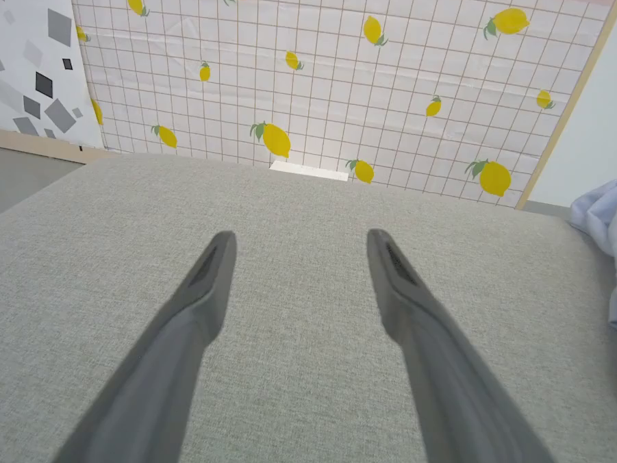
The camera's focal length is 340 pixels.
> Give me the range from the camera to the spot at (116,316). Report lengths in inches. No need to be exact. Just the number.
9
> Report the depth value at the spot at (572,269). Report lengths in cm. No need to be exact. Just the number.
32
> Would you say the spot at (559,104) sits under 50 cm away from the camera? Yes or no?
no
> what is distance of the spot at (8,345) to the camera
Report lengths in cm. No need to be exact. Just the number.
19
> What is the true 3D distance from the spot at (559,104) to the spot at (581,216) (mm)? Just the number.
532
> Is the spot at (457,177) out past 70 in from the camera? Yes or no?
no
